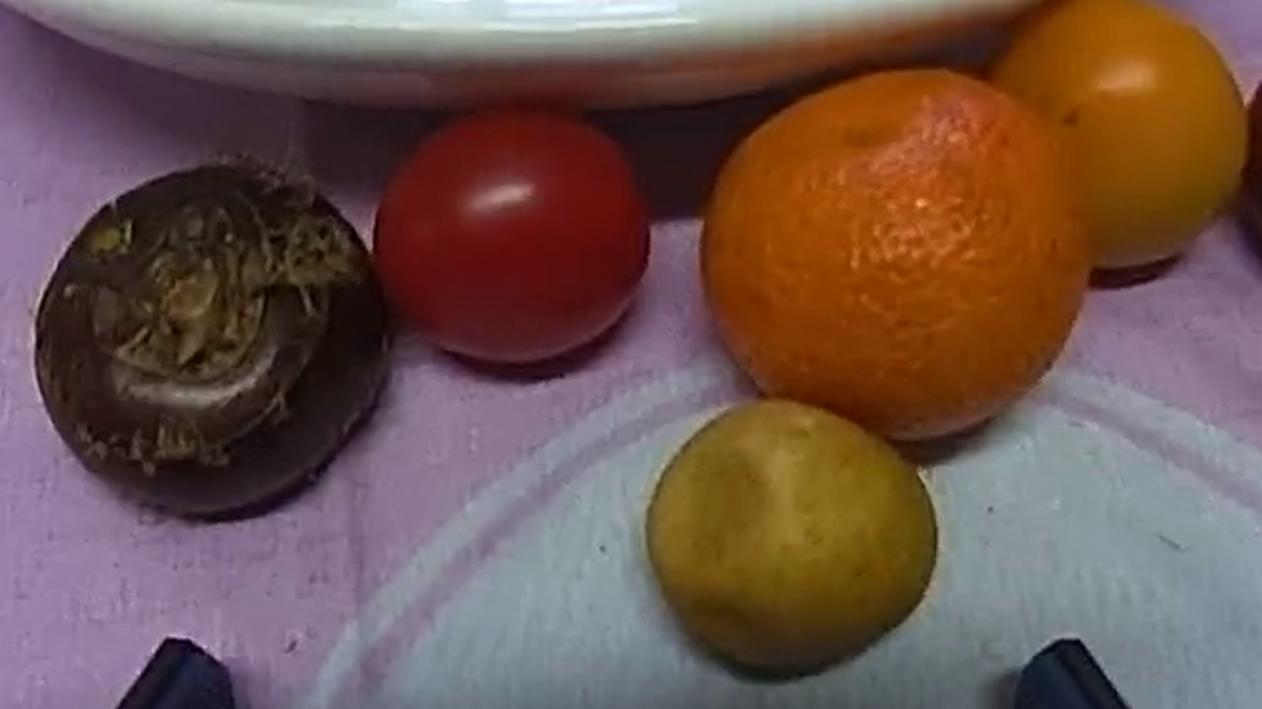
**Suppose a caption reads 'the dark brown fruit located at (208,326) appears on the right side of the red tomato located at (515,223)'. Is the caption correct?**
no

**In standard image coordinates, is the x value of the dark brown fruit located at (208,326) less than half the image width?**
yes

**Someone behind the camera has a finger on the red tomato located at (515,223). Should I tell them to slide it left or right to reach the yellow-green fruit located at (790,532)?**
right

